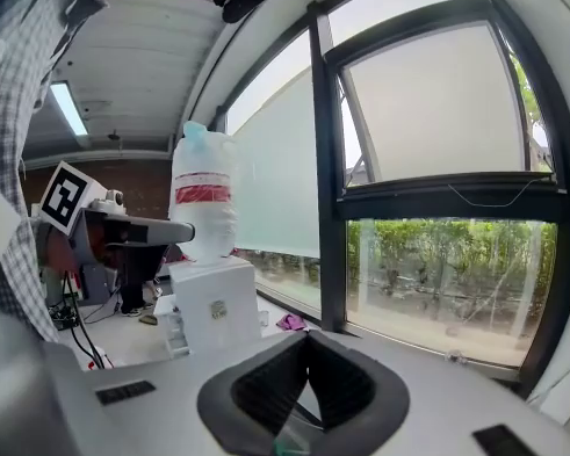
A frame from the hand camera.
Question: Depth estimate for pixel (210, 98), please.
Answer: ~185.4 centimetres

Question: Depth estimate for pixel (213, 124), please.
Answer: ~235.7 centimetres

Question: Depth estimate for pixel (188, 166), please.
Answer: ~56.5 centimetres

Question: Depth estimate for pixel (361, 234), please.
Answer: ~79.0 centimetres

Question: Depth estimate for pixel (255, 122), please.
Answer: ~146.4 centimetres

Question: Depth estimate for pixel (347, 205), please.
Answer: ~73.4 centimetres

